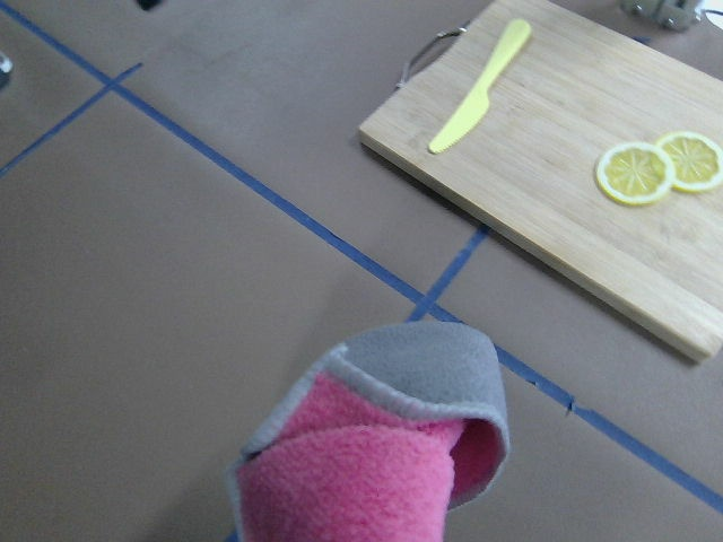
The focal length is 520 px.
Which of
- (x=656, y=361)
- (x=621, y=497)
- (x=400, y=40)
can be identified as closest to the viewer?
(x=621, y=497)

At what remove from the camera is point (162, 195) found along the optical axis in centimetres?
47.2

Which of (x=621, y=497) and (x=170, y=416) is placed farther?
(x=170, y=416)

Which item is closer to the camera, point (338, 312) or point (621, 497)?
point (621, 497)

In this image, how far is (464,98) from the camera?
0.470 metres

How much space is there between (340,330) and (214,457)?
12.8 cm

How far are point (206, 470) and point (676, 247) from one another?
0.382 m

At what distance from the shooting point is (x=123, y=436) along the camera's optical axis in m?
0.383

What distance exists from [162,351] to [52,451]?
4.03 inches

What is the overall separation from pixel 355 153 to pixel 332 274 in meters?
0.123

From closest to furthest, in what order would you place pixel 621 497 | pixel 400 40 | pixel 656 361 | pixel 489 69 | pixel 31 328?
pixel 621 497, pixel 656 361, pixel 31 328, pixel 489 69, pixel 400 40

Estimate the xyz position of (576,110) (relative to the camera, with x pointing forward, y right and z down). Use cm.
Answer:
(45.6, 18.7, -13.9)

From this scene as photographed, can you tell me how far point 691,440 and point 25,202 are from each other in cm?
57.8

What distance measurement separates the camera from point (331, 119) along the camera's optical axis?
495mm

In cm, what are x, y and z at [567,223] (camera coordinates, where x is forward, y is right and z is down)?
(41.1, 16.1, -3.6)

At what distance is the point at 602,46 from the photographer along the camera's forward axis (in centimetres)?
48.5

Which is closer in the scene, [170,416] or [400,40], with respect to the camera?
[170,416]

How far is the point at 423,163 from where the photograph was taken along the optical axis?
445 mm

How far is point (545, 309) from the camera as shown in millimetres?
398

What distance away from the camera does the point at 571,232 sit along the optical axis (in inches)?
16.03

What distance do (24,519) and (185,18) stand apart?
1.638ft

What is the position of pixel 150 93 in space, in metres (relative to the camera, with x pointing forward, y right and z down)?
(0.528, -0.215, -0.178)

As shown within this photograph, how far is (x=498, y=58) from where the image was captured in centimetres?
48.5
